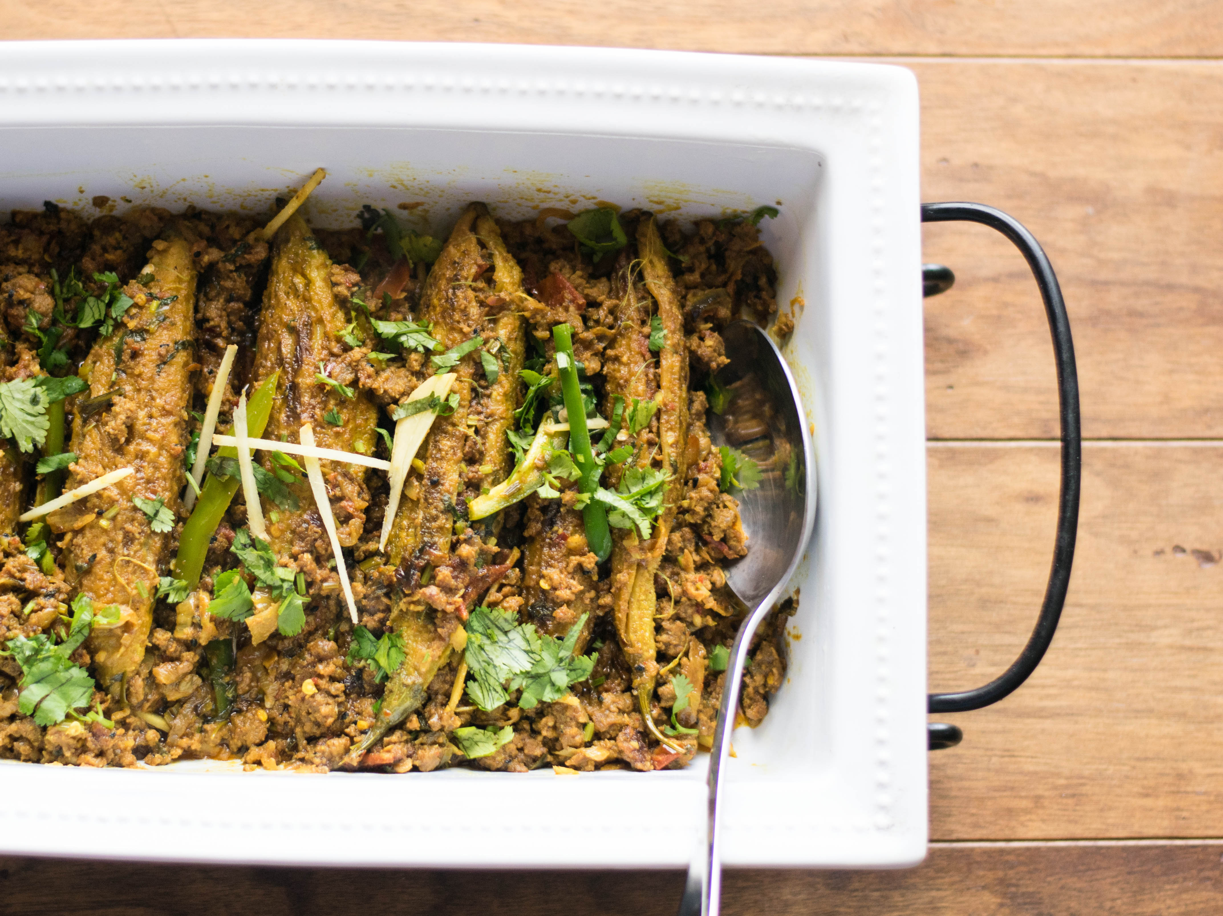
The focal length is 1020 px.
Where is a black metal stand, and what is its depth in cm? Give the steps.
Pixel: (1068, 457)
Edges: (1013, 218), (1020, 681)
Size in pixels = √((1020 − 1013)² + (681 − 218)²) = 463 px
Real size ≈ 12.1 cm
Distance from the camera = focal length × real size / size in pixels = 1020 × 12.1 / 463 = 26.7 cm
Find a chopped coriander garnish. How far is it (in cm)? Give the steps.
Pixel: (520, 660)
Edges: (465, 652), (590, 671)
Size in pixels = √((590 − 465)² + (671 − 652)²) = 126 px
Real size ≈ 3.5 cm
Distance from the camera = focal length × real size / size in pixels = 1020 × 3.5 / 126 = 28.3 cm
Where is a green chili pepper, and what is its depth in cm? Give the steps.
Pixel: (581, 445)
Edges: (559, 325), (603, 560)
Size in pixels = √((603 − 559)² + (560 − 325)²) = 239 px
Real size ≈ 6.7 cm
Distance from the camera = focal length × real size / size in pixels = 1020 × 6.7 / 239 = 28.6 cm
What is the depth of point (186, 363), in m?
0.290
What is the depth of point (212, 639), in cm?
28.9
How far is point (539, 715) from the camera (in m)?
0.292
